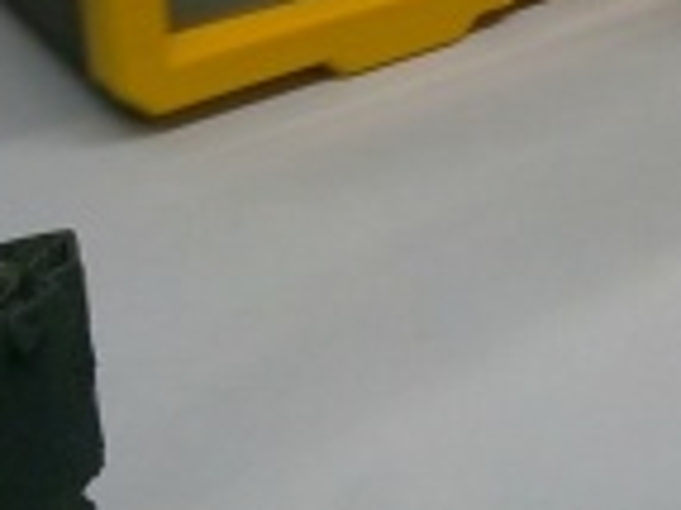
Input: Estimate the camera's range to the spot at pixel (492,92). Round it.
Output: The spot at pixel (492,92) sits about 34 centimeters away.
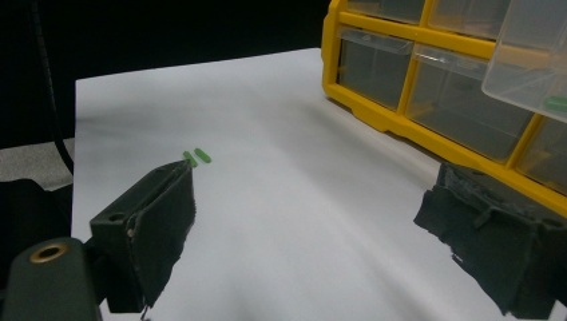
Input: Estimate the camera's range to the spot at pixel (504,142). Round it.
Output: The spot at pixel (504,142) sits about 25 centimeters away.
